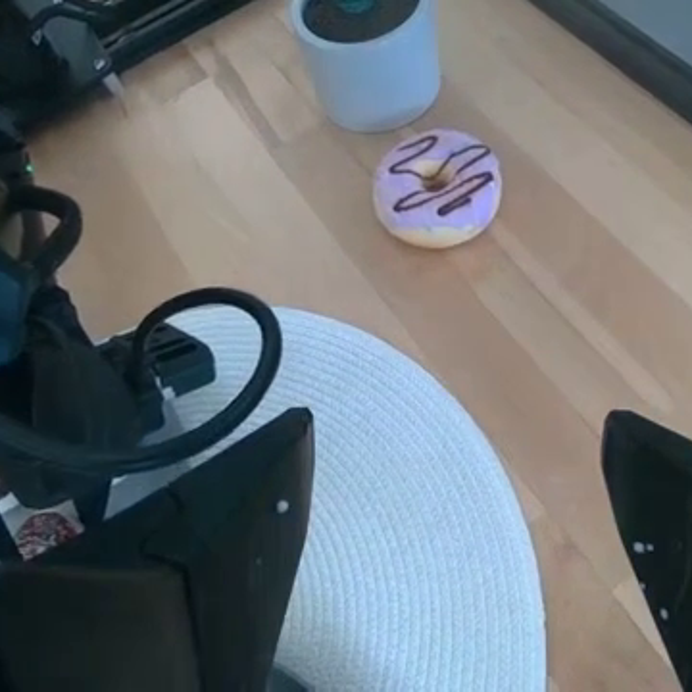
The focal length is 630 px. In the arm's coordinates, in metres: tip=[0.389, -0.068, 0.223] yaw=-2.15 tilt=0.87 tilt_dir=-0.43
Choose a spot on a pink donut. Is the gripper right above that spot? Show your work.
Pink donut: at (439, 172)
Where the gripper would land: (507, 602)
Offset right in the image ≈ -0.024 m
Offset up in the image ≈ 0.251 m
Image right, in the arm's axes = (cos(yaw), sin(yaw)) = (cos(-2.15), sin(-2.15)) = (-0.547, -0.837)
Image up, in the arm's axes = (-sin(yaw), cos(yaw)) = (0.837, -0.547)
Move = offset right × image right + offset up × image up = -0.024 × (-0.547, -0.837) + 0.251 × (0.837, -0.547) = (0.223, -0.117) m
Target = tip + move = (0.389, -0.068) + (0.223, -0.117) = (0.612, -0.185) m
Distance to move = √(0.223² + (-0.117)²) = 0.252 m
Lined up (within 0.02 m)? 0.252 ≥ 0.02, so no
